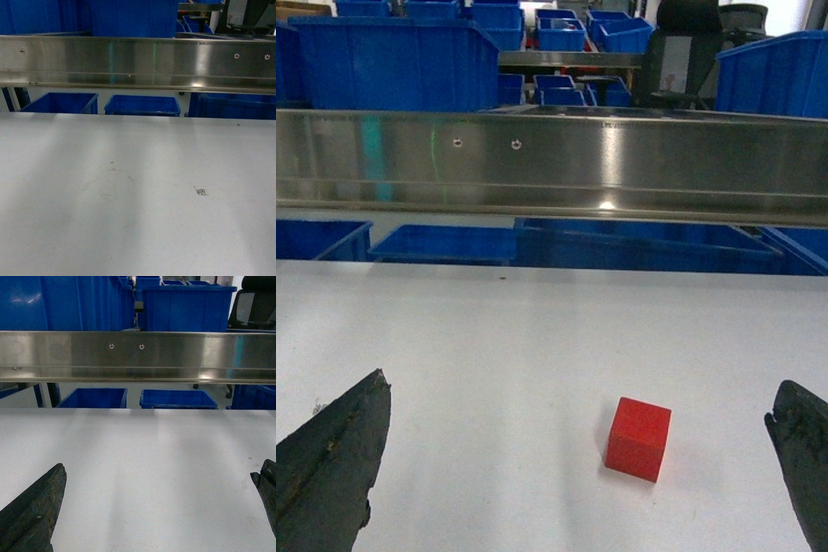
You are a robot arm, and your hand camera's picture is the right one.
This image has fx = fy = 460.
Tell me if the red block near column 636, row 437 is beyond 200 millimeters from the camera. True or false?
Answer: true
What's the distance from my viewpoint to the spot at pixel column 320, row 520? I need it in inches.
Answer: Its depth is about 2.9 inches.
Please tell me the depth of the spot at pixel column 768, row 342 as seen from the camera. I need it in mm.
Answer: Maybe 448 millimeters.
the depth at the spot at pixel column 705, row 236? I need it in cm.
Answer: I'd estimate 100.6 centimeters.
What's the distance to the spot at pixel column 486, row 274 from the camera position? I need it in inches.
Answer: That's 21.0 inches.
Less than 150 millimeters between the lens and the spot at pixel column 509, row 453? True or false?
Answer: false
